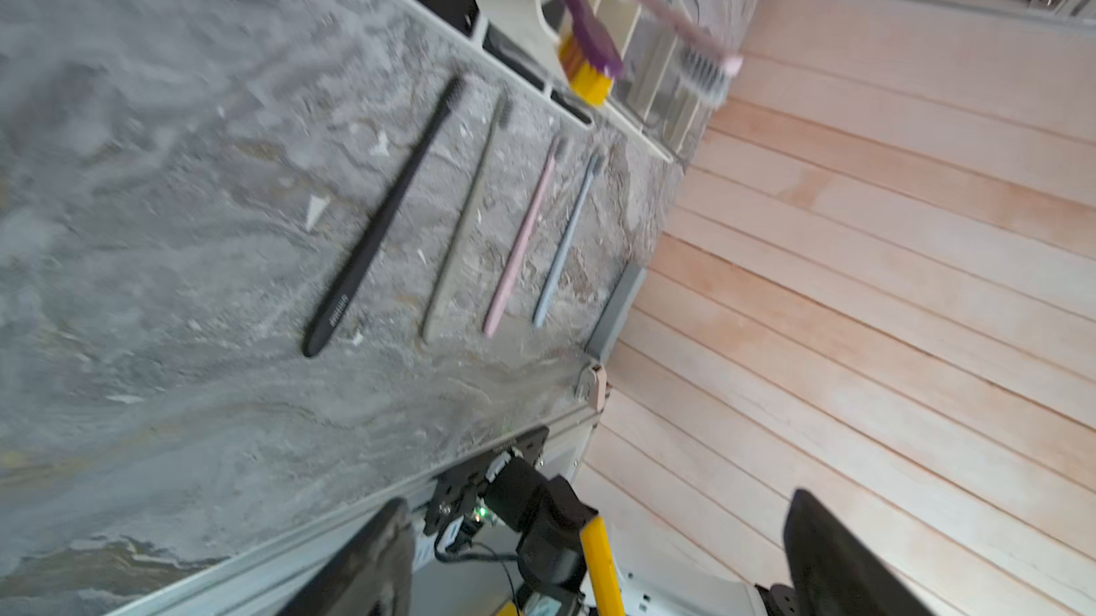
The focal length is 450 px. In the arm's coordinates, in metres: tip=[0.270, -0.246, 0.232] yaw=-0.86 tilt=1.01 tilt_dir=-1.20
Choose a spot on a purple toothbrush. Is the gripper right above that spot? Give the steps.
Purple toothbrush: pixel (589, 41)
Going straight down, the gripper lands at: (153, 175)
Gap right in the picture ≈ 0.085 m
Gap up in the picture ≈ 0.053 m
Picture right, in the arm's axes = (cos(yaw), sin(yaw)) = (cos(-0.86), sin(-0.86)) = (0.652, -0.758)
Picture up, in the arm's axes = (-sin(yaw), cos(yaw)) = (0.758, 0.652)
Move = gap right × picture right + gap up × picture up = 0.085 × (0.652, -0.758) + 0.053 × (0.758, 0.652) = (0.096, -0.030) m
Target = tip + move = (0.270, -0.246) + (0.096, -0.030) = (0.366, -0.276) m
Distance to move = √(0.096² + (-0.030)²) = 0.101 m
Lined up (within 0.02 m)? 0.101 ≥ 0.02, so no
